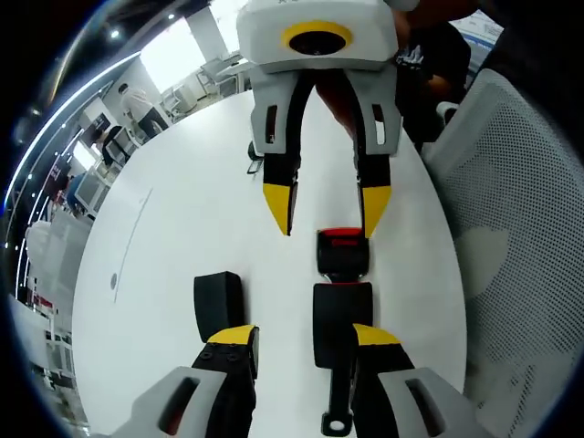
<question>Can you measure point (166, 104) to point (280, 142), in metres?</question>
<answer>4.371 metres.</answer>
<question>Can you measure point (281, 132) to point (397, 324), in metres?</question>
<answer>0.183 metres.</answer>
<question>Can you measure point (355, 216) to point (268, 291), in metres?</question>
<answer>0.122 metres.</answer>
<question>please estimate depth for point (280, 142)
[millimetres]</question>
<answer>120 millimetres.</answer>
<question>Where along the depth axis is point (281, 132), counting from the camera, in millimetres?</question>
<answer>117 millimetres.</answer>
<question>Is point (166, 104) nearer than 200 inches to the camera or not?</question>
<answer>Yep.</answer>
